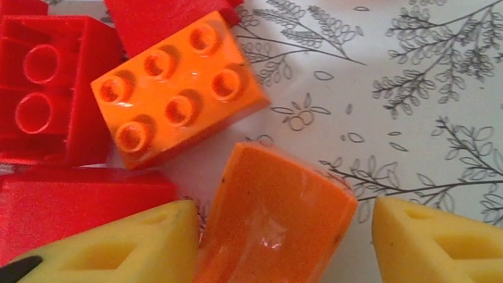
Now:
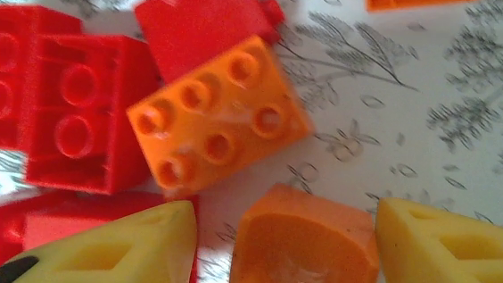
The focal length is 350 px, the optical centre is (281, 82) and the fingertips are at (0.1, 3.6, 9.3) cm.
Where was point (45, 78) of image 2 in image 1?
[8, 58]
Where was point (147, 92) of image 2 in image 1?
[111, 68]
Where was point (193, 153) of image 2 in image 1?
[154, 117]
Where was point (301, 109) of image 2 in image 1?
[259, 82]
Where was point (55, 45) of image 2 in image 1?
[20, 25]
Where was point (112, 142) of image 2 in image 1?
[73, 115]
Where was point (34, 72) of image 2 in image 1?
out of view
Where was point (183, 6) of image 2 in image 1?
out of view
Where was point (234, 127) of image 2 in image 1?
[193, 92]
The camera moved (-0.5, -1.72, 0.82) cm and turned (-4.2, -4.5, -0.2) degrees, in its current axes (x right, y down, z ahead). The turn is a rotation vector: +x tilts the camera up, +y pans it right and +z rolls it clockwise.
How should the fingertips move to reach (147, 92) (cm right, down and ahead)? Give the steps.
Same point in image 1: (111, 68)
Lens distortion: small
Corrected for the turn = (111, 68) rotated by (4.2, 4.5, 0.2) degrees = (143, 43)
Shift in y = 43 - 92 = -49 px
Pixels from centre = 43 - 82 = -39 px
Depth = (focal length * move down - pixels from centre * move ahead) / shift = (350 * (-1.72) - (-39) * 0.82) / (-49) = (-602 - (-31.98)) / (-49) = -570.02 / (-49) = 11.6 cm
Right of the camera = (x - centre x) * depth / focal length = (147 - 281) * 11.6 / 350 = -4.4 cm
Down from the camera = (y - centre y) * depth / focal length = (92 - 82) * 11.6 / 350 = 0.3 cm
From the fingertips = (right, down, depth) - fingertips = (-4.4, 0.3, 11.6) - (0.1, 3.6, 9.3) = (-4.5, -3.3, 2.3) cm
Would the fingertips close on that exact spot? no
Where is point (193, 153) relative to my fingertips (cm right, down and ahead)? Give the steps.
Same point in image 1: (154, 117)
Lens distortion: small
Corrected for the turn = (154, 117) rotated by (4.2, 4.5, 0.2) degrees = (185, 90)
Shift in y = 90 - 153 = -63 px
Pixels from centre = 90 - 82 = 8 px
Depth = (focal length * move down - pixels from centre * move ahead) / shift = (350 * (-1.72) - 8 * 0.82) / (-63) = (-602 - 6.56) / (-63) = -608.56 / (-63) = 9.7 cm
Right of the camera = (x - centre x) * depth / focal length = (193 - 281) * 9.7 / 350 = -2.4 cm
Down from the camera = (y - centre y) * depth / focal length = (153 - 82) * 9.7 / 350 = 2.0 cm
From the fingertips = (right, down, depth) - fingertips = (-2.4, 2.0, 9.7) - (0.1, 3.6, 9.3) = (-2.5, -1.6, 0.4) cm
Would the fingertips close on that exact spot? maybe
